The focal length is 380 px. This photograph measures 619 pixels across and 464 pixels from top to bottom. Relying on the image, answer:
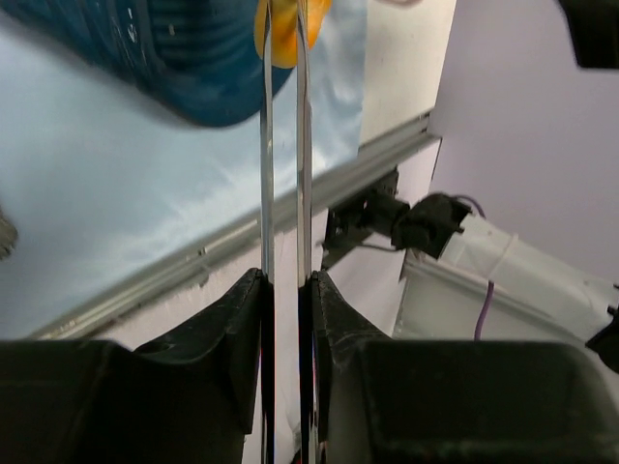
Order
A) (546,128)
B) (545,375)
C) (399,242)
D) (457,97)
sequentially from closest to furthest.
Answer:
(545,375)
(399,242)
(546,128)
(457,97)

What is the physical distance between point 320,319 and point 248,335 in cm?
1.9

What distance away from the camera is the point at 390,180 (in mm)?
634

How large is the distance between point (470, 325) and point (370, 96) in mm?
678

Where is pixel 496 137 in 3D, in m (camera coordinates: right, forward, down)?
(0.369, 0.715, -0.186)

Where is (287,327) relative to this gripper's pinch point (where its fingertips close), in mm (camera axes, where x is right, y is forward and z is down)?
(-16, 408, 117)

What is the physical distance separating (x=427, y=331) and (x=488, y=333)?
7.75 inches

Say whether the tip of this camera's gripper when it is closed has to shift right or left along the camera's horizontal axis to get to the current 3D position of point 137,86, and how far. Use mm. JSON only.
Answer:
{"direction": "left", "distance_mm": 91}

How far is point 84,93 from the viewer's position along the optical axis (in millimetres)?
224

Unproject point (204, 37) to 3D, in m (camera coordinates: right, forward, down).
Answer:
(-0.065, 0.252, -0.133)

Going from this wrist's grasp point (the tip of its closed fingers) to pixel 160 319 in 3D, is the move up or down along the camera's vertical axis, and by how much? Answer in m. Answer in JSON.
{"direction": "down", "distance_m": 0.059}

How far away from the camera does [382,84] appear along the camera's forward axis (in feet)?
1.667

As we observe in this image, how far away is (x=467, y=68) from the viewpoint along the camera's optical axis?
0.691 metres

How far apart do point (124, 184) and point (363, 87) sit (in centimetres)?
29.2

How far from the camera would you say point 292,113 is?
36.9cm

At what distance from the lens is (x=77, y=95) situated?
0.728 ft

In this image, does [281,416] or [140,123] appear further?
[281,416]

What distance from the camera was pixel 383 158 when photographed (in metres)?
0.613

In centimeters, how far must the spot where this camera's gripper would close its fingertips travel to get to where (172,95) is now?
15.9

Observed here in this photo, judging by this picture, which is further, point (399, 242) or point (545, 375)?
point (399, 242)

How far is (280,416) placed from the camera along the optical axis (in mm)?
666

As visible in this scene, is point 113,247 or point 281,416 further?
point 281,416

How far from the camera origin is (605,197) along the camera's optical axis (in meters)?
0.649

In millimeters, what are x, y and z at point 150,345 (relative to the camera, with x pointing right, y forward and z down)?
(-31, 77, 23)

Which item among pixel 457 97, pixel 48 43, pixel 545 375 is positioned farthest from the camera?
pixel 457 97

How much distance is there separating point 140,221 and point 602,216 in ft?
2.474
